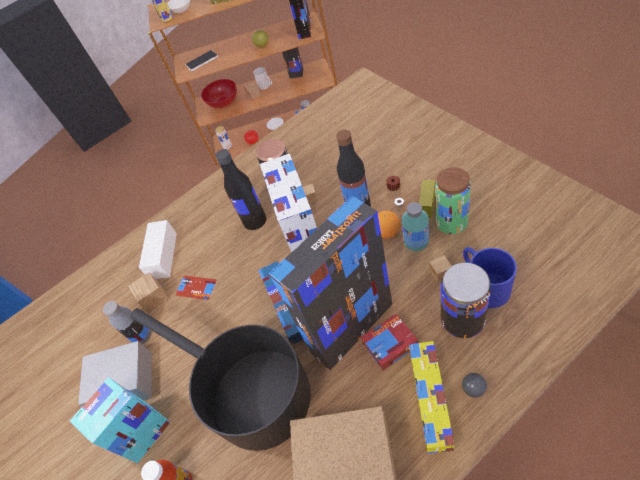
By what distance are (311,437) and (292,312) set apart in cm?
20.4

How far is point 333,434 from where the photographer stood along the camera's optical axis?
31.89 inches

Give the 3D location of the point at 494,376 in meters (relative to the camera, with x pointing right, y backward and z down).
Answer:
(0.316, -0.906, 0.247)

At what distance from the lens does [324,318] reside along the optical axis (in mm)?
838

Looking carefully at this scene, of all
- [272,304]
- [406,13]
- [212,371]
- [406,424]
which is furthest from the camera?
[406,13]

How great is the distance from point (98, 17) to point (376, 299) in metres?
3.148

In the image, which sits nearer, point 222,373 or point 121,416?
point 121,416

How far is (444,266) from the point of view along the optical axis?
40.02 inches

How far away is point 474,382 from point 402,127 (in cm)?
71.0

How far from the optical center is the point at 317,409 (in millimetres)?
933

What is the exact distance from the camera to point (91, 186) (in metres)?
2.885

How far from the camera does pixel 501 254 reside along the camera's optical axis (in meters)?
0.956

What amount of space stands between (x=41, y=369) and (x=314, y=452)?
26.70 inches

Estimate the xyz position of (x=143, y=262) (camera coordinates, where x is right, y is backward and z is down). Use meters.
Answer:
(-0.405, -1.148, 0.052)

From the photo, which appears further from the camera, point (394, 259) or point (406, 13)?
point (406, 13)

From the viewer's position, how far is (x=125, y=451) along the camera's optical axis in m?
0.895

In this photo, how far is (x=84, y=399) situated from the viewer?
96.9 centimetres

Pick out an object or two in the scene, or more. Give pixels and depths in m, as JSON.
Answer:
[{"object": "card", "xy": [196, 287], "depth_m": 1.147}, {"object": "block", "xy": [158, 249], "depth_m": 1.162}]
